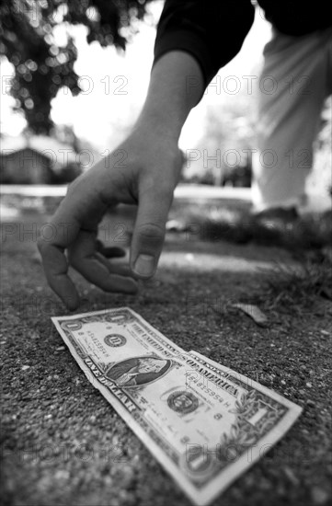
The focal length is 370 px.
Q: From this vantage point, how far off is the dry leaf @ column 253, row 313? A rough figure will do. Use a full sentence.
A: From the viewpoint of this photo, the dry leaf @ column 253, row 313 is 34 cm away.
